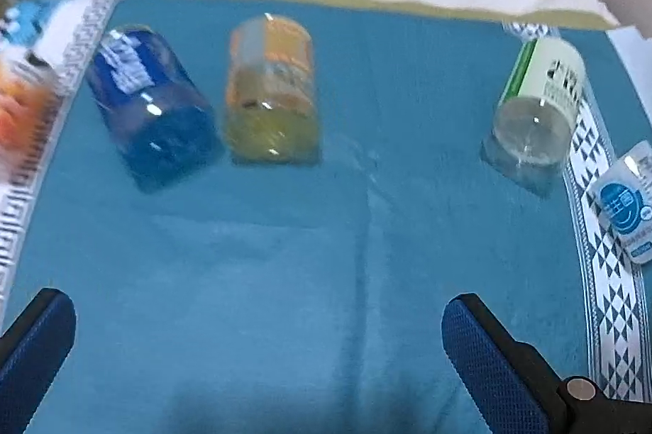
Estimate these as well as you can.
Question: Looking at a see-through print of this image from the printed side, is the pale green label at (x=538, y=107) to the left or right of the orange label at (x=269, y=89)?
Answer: right

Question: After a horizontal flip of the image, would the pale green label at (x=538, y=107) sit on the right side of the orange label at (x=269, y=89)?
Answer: no

